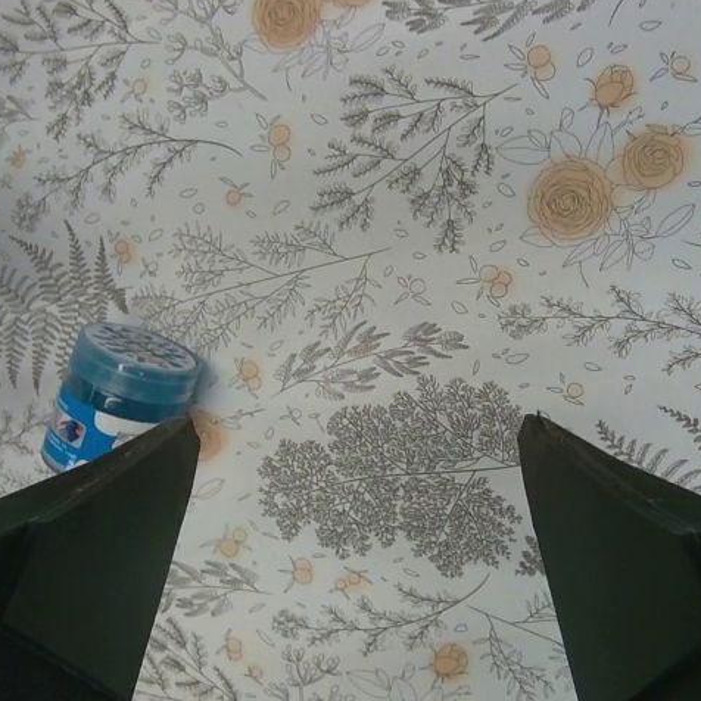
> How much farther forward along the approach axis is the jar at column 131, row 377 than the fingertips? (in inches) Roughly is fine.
Measured along the approach axis, the fingertips are short of the jar at column 131, row 377 by 4 in.
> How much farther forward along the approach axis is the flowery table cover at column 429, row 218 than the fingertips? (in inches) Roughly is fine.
Measured along the approach axis, the fingertips are short of the flowery table cover at column 429, row 218 by 6 in.
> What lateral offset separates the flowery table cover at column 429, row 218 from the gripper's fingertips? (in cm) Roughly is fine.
Centering the tool tip on the flowery table cover at column 429, row 218 calls for a sideways translation of 3 cm right.
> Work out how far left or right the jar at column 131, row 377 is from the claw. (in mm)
For the fingers to line up with the jar at column 131, row 377, the hand should shift 111 mm left.
